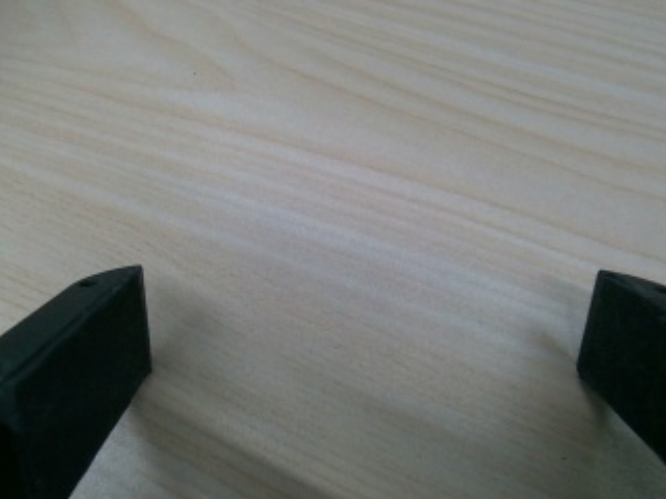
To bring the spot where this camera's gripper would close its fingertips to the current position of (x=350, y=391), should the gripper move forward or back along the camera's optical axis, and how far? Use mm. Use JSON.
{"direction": "back", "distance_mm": 17}

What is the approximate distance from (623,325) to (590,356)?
0.016m

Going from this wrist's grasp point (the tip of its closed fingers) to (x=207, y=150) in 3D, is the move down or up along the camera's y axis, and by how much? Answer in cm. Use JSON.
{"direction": "up", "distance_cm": 3.4}

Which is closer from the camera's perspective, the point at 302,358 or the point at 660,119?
the point at 302,358

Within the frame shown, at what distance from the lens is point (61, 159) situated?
0.120 meters

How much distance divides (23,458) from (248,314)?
5.4cm

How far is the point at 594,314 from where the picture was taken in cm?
8.3

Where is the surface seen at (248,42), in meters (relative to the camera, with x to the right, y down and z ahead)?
(-0.027, -0.066, 0.144)

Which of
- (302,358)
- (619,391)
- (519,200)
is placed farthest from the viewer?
(519,200)

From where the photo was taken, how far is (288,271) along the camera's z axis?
0.108 m

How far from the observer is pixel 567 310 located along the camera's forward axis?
10.6cm

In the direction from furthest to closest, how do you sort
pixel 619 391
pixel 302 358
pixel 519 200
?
pixel 519 200 > pixel 302 358 > pixel 619 391

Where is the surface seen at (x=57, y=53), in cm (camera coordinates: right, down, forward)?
(-8.7, -6.2, 13.9)

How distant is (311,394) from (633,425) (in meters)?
0.057

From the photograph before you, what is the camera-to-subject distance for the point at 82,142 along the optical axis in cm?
12.3

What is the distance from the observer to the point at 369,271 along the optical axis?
0.108m

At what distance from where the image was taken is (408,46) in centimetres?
14.5

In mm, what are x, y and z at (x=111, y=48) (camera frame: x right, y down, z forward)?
(-71, -64, 141)

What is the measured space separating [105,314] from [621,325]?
8.3 cm

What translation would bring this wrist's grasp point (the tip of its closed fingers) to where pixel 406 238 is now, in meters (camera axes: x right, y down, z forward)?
(0.013, -0.009, 0.000)

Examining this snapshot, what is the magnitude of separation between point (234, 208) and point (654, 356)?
0.091m

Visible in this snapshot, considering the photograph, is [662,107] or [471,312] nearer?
[471,312]

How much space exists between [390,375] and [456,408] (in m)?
0.015

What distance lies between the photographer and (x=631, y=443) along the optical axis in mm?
94

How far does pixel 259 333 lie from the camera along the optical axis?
10.0cm

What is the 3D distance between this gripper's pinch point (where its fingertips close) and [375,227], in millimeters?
13

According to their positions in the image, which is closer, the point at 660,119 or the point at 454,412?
the point at 454,412
